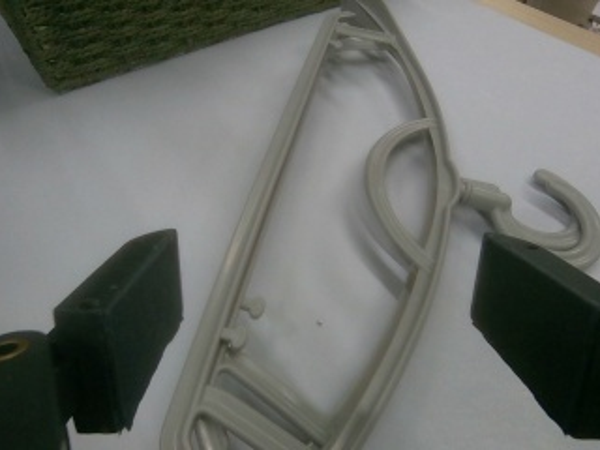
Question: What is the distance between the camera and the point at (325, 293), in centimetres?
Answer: 20.6cm.

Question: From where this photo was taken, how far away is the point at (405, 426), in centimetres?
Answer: 16.8cm.

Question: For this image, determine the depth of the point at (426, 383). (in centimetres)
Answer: 17.9cm.

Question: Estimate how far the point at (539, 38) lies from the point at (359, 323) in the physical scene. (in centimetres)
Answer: 35.3cm.

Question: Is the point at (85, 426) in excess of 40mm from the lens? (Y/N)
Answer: Y.

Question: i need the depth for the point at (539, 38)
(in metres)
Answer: 0.387m.

